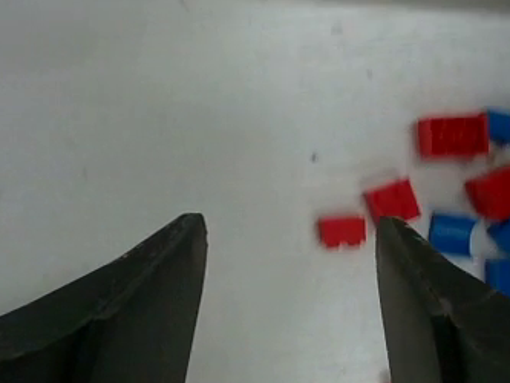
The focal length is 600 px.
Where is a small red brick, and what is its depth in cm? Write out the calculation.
Pixel: (342, 232)
Edge pixels: (317, 233), (366, 229)
Size in the image = √((366 − 317)² + (233 − 229)²) = 49 px
Physical size ≈ 1.8 cm
Distance from the camera = focal length × physical size / size in the image = 600 × 1.8 / 49 = 22.0 cm
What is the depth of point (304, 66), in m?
0.222
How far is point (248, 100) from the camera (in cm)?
21.8
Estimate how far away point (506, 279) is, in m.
0.226
